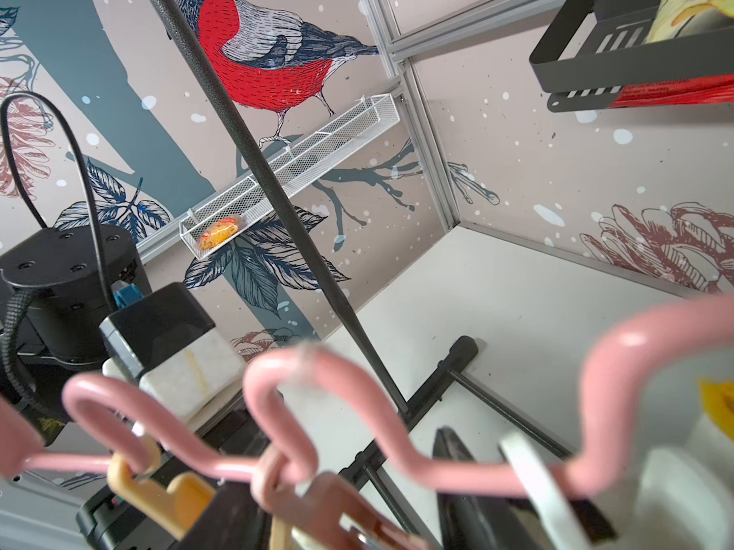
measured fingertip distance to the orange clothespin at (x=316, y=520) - 20 mm
